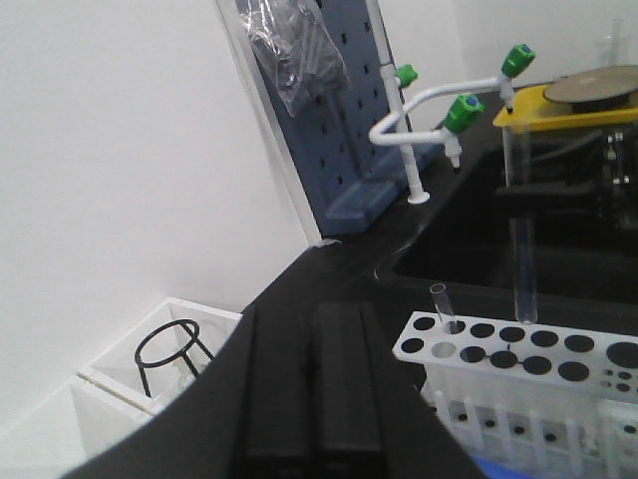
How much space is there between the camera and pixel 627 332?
0.551m

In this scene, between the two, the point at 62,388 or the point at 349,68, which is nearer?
the point at 62,388

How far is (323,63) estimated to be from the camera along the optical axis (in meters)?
0.857

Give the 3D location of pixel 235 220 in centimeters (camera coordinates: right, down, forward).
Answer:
(-11.3, 0.4, 83.5)

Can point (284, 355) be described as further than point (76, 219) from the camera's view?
No

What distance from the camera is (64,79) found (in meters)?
0.618

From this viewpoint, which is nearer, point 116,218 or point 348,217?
point 116,218

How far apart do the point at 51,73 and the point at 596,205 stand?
1.958ft

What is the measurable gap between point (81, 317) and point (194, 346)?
0.149 metres

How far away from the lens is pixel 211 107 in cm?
79.2

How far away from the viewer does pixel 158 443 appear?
0.229 feet

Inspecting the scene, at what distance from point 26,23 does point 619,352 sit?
704 millimetres

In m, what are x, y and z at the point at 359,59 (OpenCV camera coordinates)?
(0.122, -0.336, 1.042)

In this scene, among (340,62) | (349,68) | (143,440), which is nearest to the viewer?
(143,440)

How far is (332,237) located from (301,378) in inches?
34.60

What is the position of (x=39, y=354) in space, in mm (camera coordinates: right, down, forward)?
(-317, 165, 602)

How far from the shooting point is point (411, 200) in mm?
1001

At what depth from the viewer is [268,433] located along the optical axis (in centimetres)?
7.7

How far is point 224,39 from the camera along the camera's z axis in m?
0.810

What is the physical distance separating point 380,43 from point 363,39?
19.6 cm

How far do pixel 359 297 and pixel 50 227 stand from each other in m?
0.447

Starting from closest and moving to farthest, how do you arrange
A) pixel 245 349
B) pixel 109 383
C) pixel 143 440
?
pixel 143 440
pixel 245 349
pixel 109 383

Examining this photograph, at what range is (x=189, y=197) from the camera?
763 millimetres
